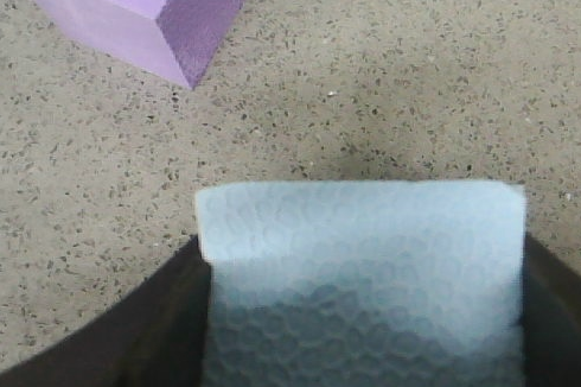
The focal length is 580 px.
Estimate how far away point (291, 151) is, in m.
0.239
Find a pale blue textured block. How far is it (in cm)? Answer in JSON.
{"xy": [365, 309], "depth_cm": 9.8}
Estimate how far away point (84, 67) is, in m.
0.243
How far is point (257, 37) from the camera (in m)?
0.254
